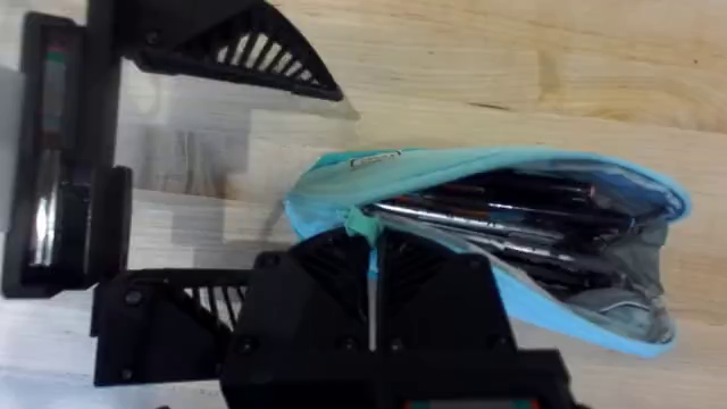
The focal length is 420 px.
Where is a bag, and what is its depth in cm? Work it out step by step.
Location: (615, 316)
Endpoints: (319, 161), (658, 267)
Size in pixels = √((658 - 319)² + (267 - 161)²) = 355 px
True size ≈ 22.0 cm
Distance from the camera = focal length · true size / size in pixels = 420 · 22.0 / 355 = 26.0 cm
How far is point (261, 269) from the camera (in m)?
0.159
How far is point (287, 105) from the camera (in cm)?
30.0
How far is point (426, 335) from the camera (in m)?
0.129
